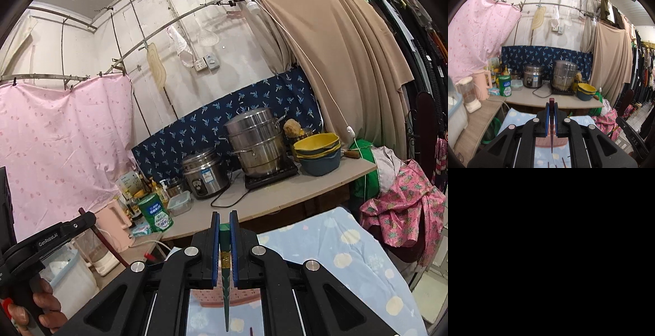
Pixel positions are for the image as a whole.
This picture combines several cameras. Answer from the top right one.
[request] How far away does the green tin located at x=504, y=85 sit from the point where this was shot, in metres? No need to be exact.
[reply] 0.63 m
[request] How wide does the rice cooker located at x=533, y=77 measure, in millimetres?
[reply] 223 mm
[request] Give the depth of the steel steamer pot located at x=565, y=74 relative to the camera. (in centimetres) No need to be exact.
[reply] 82 cm
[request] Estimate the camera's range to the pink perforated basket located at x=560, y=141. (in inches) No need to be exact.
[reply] 12 in
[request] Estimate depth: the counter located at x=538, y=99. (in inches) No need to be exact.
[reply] 29 in
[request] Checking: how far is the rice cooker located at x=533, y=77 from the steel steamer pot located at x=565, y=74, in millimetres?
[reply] 355 mm
